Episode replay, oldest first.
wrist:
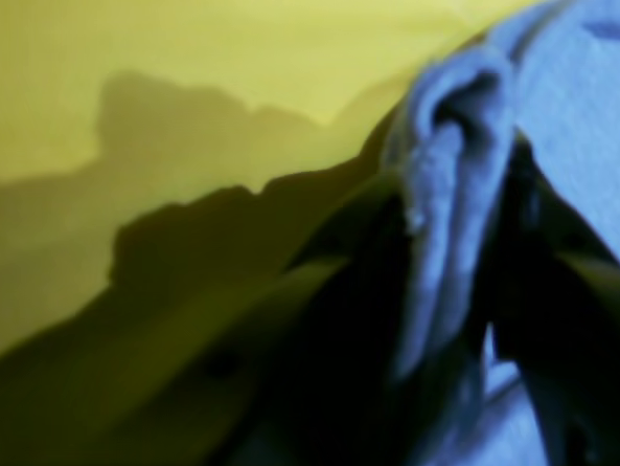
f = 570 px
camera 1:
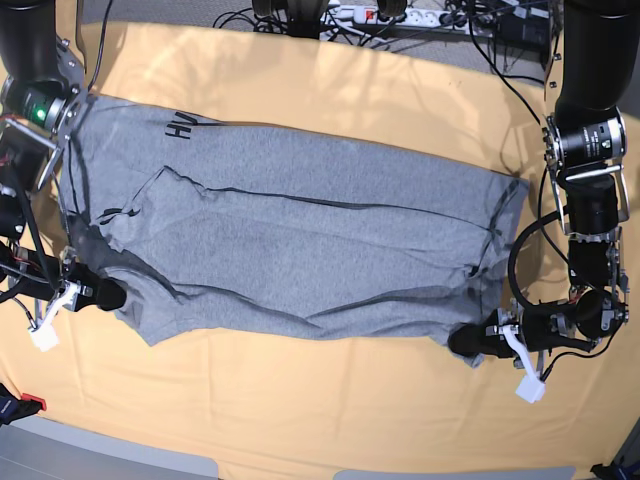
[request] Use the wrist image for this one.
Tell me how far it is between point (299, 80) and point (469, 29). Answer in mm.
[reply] about 75 millimetres
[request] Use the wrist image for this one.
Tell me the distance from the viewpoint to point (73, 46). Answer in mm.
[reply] about 174 millimetres
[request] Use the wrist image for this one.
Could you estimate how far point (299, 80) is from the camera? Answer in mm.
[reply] about 192 millimetres
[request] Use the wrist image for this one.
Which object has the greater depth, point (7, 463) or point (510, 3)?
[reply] point (510, 3)
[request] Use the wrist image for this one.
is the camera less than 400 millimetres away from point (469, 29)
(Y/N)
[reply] Y
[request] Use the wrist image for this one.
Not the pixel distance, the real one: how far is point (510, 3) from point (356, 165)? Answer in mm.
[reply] about 101 millimetres
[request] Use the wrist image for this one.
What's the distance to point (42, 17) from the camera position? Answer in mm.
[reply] about 172 millimetres
